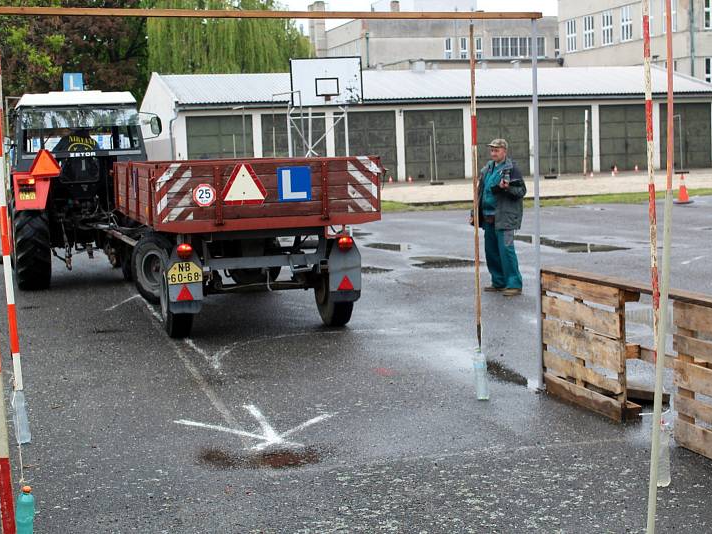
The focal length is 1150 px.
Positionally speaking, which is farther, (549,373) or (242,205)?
(242,205)

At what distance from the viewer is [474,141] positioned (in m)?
8.49

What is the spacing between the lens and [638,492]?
6280 mm

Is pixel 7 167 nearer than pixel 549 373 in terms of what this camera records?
No

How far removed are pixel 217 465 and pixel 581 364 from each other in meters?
2.78

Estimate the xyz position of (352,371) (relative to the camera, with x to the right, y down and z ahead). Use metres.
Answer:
(-0.03, 0.90, 9.89)

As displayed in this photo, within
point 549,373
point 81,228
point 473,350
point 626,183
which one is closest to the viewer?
point 549,373

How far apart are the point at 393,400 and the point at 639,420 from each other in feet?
6.27

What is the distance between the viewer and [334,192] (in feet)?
37.8

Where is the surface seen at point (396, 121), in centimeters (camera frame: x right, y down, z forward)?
(170, -609, 4833)

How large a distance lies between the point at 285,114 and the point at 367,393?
3804cm

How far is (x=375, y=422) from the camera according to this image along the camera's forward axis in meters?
8.06

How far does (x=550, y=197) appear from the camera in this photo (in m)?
34.1

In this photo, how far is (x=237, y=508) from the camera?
20.4 feet

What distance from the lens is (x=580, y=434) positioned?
752cm

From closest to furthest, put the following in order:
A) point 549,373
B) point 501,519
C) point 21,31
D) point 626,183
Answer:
point 501,519 → point 549,373 → point 21,31 → point 626,183

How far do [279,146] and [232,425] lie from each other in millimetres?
38957

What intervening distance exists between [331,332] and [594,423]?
456 cm

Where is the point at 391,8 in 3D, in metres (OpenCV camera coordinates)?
(1.74, -12.66, 56.52)

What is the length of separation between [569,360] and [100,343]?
207 inches

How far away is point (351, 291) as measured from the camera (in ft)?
38.8

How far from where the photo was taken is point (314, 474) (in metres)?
6.81

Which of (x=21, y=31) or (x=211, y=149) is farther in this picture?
(x=211, y=149)
